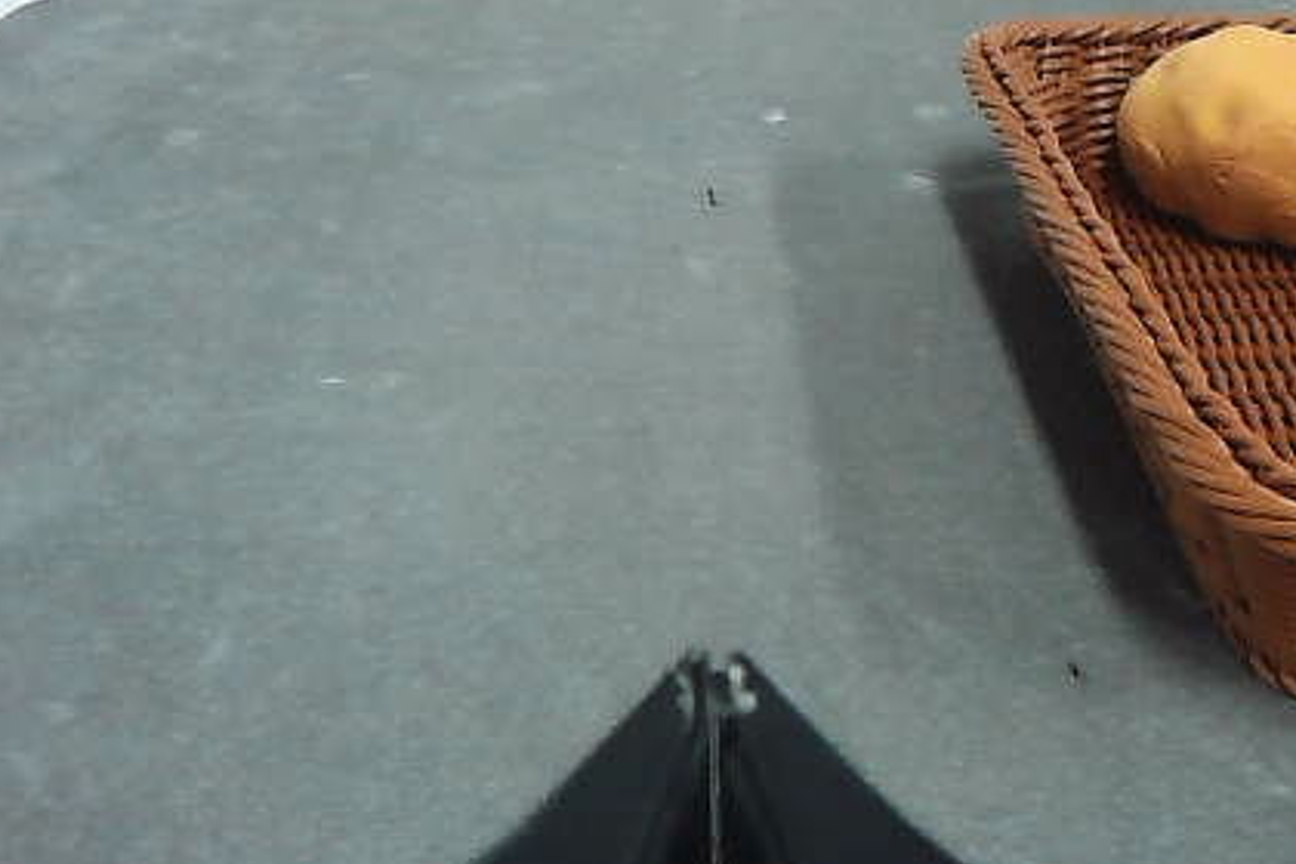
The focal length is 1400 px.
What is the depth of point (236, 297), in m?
0.44
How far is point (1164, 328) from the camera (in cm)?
30.0
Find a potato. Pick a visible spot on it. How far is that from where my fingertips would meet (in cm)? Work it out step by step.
Where the fingertips would meet: pixel (726, 755), depth ~ 12.3 cm
Potato: pixel (1263, 137), depth ~ 40.6 cm
Forward = object depth - fingertip depth = 40.6 - 12.3 = 28.3 cm
Right of the fingertips ~ 15.7 cm
Down from the fingertips ~ -11.1 cm
Distance = sqrt(forward**2 + right**2 + down**2) = sqrt(28.3**2 + 15.7**2 + (-11.1)**2) = 34.2 cm
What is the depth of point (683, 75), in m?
0.61
